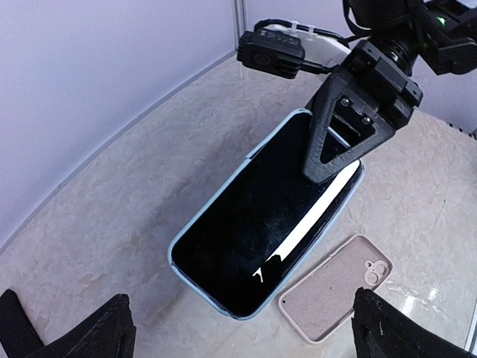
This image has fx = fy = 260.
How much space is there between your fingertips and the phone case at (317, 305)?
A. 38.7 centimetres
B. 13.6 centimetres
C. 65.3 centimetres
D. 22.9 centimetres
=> D. 22.9 centimetres
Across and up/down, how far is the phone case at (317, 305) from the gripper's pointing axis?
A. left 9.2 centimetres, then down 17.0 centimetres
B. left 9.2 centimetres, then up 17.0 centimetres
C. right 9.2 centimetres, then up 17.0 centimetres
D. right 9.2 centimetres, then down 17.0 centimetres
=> D. right 9.2 centimetres, then down 17.0 centimetres
